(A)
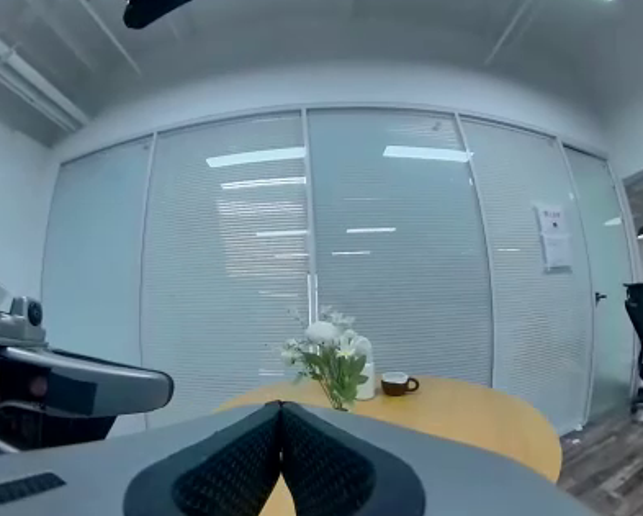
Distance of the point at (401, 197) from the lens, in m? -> approx. 1.47 m
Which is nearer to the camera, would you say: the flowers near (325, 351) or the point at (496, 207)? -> the flowers near (325, 351)
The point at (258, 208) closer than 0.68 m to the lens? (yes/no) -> no
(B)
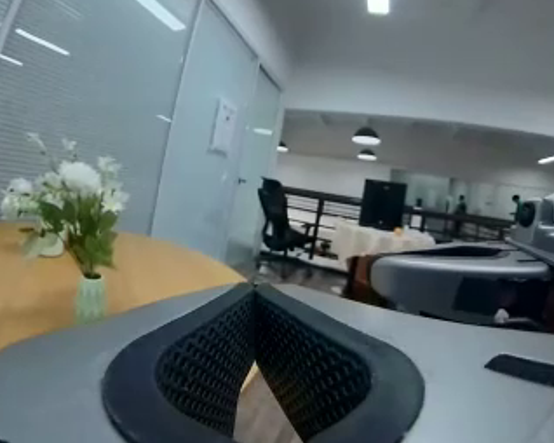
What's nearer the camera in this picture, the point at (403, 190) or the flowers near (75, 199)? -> the flowers near (75, 199)
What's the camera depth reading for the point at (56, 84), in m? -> approx. 0.78 m
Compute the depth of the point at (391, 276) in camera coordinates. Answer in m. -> approx. 0.15 m
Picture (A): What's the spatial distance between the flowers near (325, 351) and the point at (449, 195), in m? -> approx. 1.42 m
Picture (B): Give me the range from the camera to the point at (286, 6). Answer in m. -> approx. 2.72 m
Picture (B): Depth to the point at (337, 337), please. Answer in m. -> approx. 0.08 m
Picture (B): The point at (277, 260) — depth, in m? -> approx. 3.63 m
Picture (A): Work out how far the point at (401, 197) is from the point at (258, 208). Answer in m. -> approx. 0.85 m
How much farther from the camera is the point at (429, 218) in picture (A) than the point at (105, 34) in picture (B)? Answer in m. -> 0.56 m
